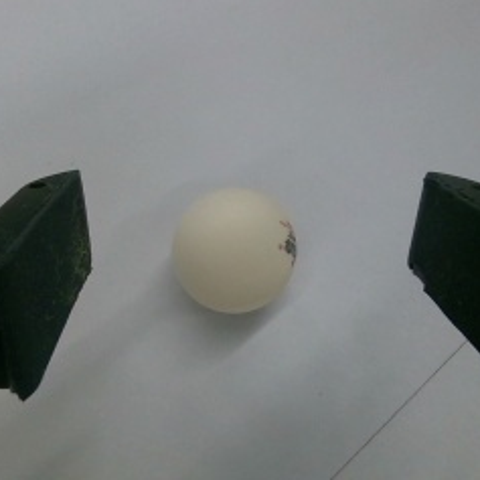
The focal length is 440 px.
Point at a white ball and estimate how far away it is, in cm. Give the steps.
Location: (235, 250)
Edge pixels: (234, 189), (234, 312)
Size in the image = 312 - 189 = 123 px
True size ≈ 3.7 cm
Depth = focal length × true size / size in the image = 440 × 3.7 / 123 = 13.2 cm
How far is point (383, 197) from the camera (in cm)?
18.4
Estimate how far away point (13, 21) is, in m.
0.188
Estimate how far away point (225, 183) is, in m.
0.173
